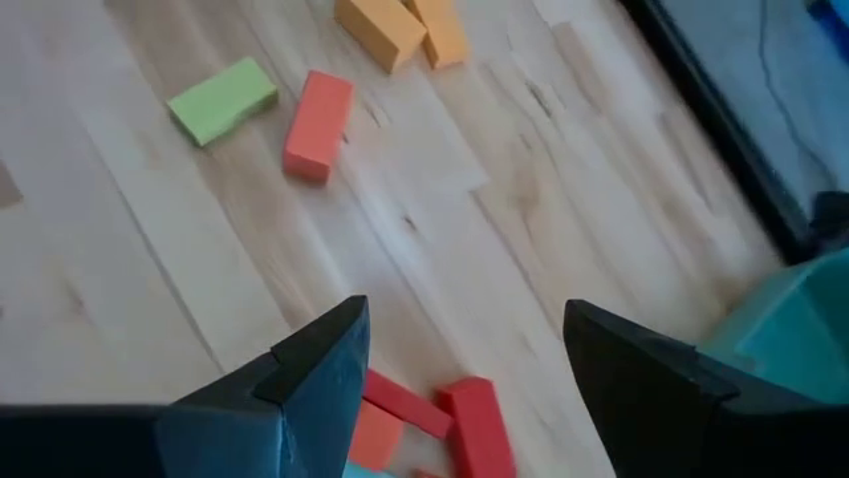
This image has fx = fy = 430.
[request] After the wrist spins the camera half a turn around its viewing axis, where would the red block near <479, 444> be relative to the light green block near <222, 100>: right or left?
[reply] Left.
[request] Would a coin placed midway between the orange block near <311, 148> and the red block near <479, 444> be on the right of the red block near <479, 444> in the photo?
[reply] No.
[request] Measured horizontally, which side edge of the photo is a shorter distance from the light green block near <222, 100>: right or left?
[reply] Left.
